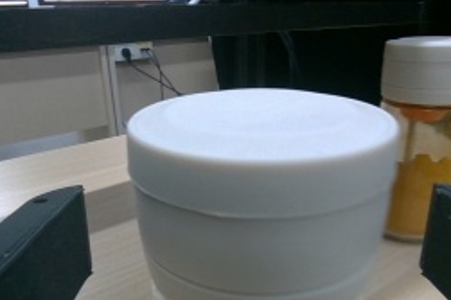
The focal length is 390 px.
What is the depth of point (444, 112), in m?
0.263
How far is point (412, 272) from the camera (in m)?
0.285
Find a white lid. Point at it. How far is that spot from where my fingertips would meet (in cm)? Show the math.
Where the fingertips would meet: at (256, 199), depth ~ 11.4 cm
White lid: at (432, 63), depth ~ 24.5 cm
Ahead = object depth - fingertip depth = 24.5 - 11.4 = 13.1 cm
Right of the fingertips ~ 12.2 cm
Down from the fingertips ~ -7.7 cm
Distance = sqrt(ahead**2 + right**2 + down**2) = sqrt(13.1**2 + 12.2**2 + (-7.7)**2) = 19.5 cm
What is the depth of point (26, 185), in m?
0.438
